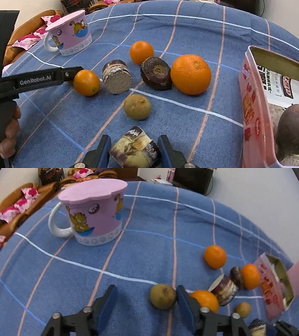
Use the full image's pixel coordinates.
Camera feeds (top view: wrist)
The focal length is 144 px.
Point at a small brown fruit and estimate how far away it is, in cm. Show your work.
Position in the image: (137, 106)
Endpoints: (124, 100), (150, 113)
Size in pixels = √((150 − 124)² + (113 − 100)²) = 29 px
Actual size ≈ 2.8 cm
Depth = focal length × actual size / size in pixels = 144 × 2.8 / 29 = 13.9 cm
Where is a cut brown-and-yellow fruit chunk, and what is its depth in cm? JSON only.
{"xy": [135, 157], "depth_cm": 9.3}
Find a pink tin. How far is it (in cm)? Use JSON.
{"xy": [251, 104], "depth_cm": 10.3}
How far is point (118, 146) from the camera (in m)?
0.10
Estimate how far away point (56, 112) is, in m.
0.18
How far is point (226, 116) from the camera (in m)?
0.13
